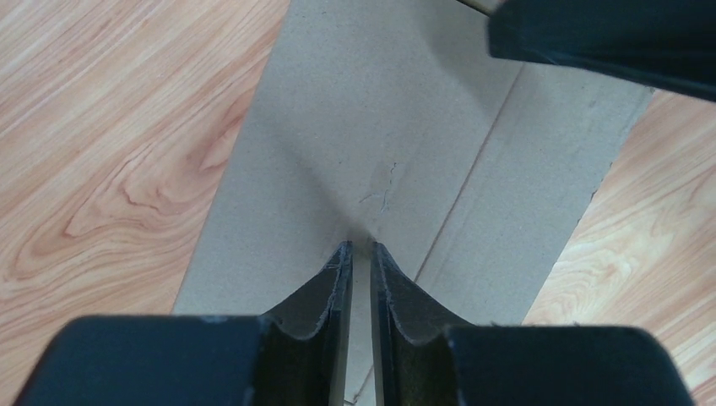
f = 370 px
how far is the spot at pixel column 313, row 42 from the spot at pixel column 430, row 167 in real life
Give it in cm.
Answer:
approximately 6.4 centimetres
How far do you reckon the spot at pixel column 18, row 288 is from the spot at pixel column 339, row 21 (cm)?
Answer:
approximately 22.4 centimetres
Estimate how far from the lens the spot at pixel column 280, row 137 is. Give it in cm.
Answer:
approximately 14.1 centimetres
What depth does the camera see the spot at pixel column 313, row 42 at (cm)?
Answer:
approximately 13.5 centimetres
camera distance: the spot at pixel column 430, row 167 less than the spot at pixel column 59, row 57? Yes or no?
Answer:
yes
